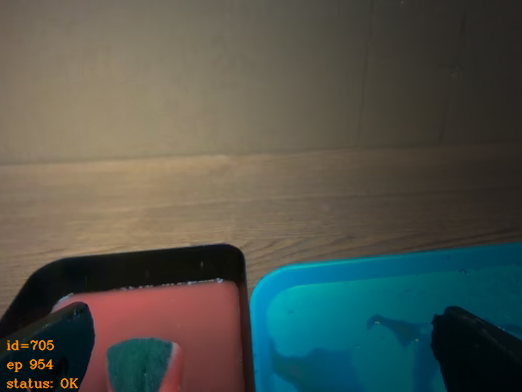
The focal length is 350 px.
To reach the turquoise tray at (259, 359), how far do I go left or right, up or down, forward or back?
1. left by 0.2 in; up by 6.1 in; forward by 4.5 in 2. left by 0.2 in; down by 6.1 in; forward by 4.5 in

2

